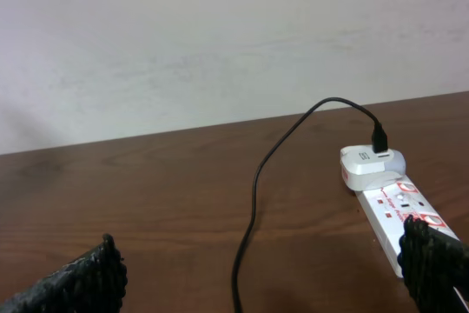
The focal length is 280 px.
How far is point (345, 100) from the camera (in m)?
0.583
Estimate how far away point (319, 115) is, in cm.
59.8
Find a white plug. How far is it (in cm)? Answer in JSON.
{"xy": [373, 169], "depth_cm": 32.0}
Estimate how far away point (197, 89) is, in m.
0.592
